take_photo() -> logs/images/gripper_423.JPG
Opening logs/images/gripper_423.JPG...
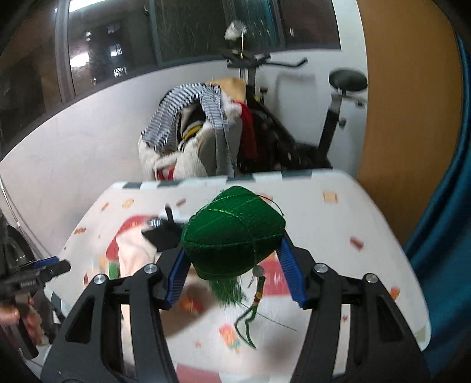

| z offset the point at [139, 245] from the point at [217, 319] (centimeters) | 4.5 |
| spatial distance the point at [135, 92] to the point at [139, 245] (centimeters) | 108.0 |
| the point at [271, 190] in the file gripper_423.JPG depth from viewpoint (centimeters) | 51.6 |
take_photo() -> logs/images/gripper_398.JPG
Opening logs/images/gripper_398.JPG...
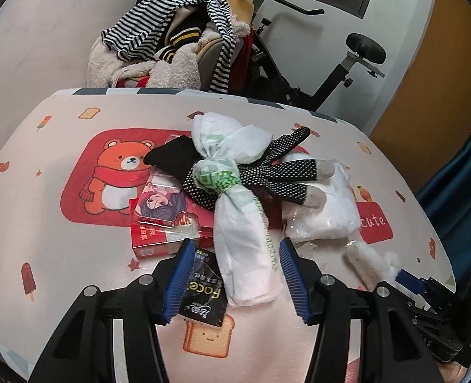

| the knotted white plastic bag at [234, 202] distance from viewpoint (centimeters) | 15.8 |
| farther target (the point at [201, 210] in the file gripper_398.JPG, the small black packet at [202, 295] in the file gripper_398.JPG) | point at [201, 210] in the file gripper_398.JPG |
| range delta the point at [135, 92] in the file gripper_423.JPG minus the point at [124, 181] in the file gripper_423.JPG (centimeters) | -17.0 |
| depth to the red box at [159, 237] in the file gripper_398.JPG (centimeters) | 16.3 |
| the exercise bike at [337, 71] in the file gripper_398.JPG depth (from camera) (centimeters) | 71.8 |
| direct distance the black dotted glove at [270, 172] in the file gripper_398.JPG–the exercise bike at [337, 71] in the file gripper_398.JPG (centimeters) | 86.8 |
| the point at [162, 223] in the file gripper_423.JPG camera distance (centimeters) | 33.5 |
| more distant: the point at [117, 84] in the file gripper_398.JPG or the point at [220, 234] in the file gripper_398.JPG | point at [117, 84] in the file gripper_398.JPG |
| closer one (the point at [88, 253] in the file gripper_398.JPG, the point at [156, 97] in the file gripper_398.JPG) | point at [88, 253] in the file gripper_398.JPG |
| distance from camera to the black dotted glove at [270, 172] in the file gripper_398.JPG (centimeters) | 20.2 |
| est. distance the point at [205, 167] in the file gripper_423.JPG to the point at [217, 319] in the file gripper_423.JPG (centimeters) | 61.3 |
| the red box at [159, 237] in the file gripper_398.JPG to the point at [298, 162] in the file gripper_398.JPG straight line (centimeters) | 15.8 |
